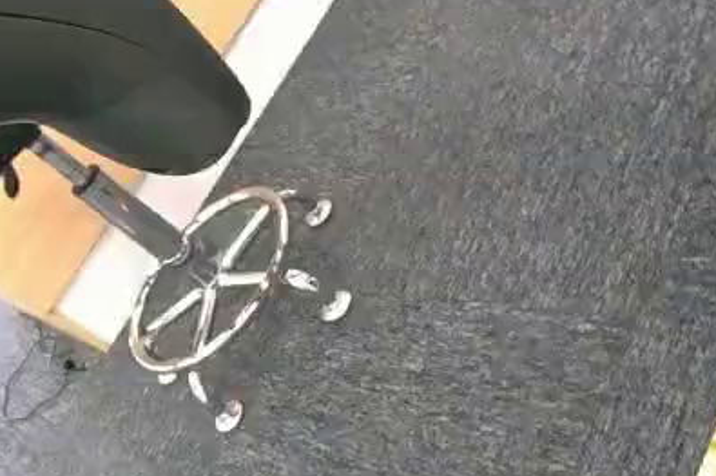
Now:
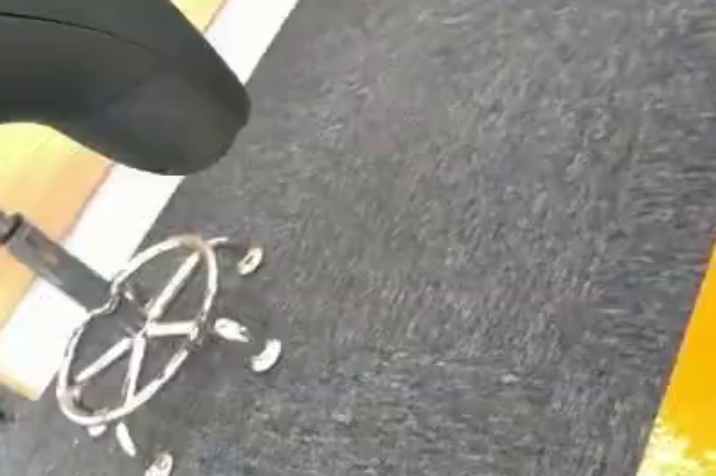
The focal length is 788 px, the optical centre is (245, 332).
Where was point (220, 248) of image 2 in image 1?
[289, 200]
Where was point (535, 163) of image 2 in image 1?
[617, 110]
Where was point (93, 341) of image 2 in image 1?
[163, 293]
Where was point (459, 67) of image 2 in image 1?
[537, 13]
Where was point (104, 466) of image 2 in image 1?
[174, 412]
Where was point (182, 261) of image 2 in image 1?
[251, 213]
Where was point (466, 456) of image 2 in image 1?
[540, 404]
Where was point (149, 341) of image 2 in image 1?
[219, 291]
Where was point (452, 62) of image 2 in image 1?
[529, 8]
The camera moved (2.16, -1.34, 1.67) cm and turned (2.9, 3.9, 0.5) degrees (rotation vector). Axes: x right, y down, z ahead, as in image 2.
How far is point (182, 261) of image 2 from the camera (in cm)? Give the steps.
Match in image 1: (251, 213)
Lens distortion: small
With the camera's turn undone = (251, 213) rotated by (-2.9, -3.9, -0.5) degrees = (197, 254)
Parallax in x = 197 - 182 = 15 px
Pixels from centre = 197 - 245 = -48 px
Depth = (focal length × move right - pixels from centre × move ahead) / parallax = (788 × 2.16 - (-48) × 1.67) / 15 = (1702.08 - (-80.16)) / 15 = 1782.24 / 15 = 118.8 cm
